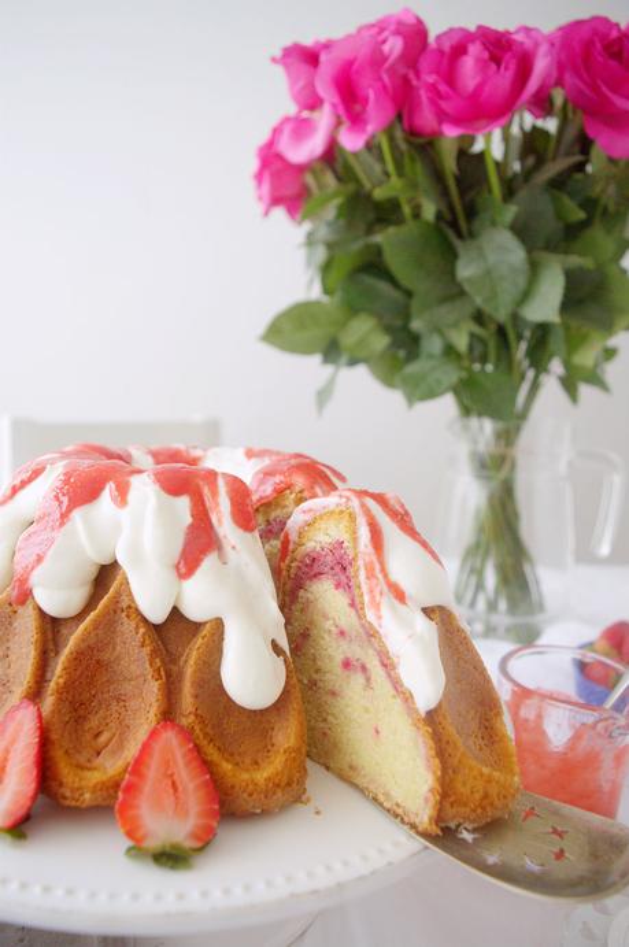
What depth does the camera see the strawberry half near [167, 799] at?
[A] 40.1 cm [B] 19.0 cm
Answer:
[A] 40.1 cm
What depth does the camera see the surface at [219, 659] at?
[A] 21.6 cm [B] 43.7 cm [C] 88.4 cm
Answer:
[B] 43.7 cm
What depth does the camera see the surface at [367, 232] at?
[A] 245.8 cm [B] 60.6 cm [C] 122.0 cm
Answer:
[B] 60.6 cm
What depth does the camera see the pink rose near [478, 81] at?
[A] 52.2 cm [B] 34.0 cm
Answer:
[A] 52.2 cm
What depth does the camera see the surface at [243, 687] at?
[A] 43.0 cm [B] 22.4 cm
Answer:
[A] 43.0 cm
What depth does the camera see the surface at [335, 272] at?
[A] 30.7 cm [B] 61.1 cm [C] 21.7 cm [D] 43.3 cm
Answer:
[B] 61.1 cm
